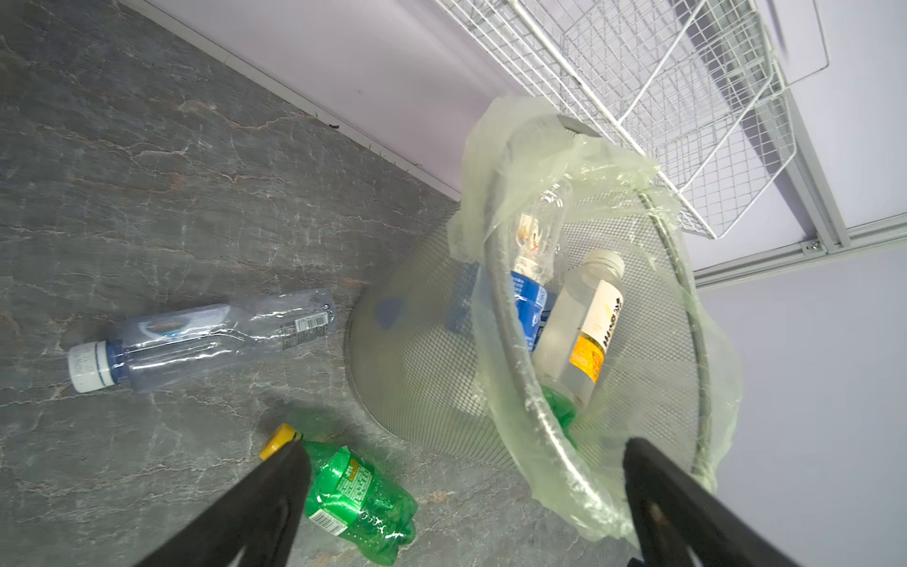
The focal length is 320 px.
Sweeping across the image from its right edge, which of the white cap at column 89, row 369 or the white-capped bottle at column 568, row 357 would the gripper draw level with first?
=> the white-capped bottle
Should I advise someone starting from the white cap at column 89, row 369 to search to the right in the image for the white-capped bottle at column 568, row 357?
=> yes
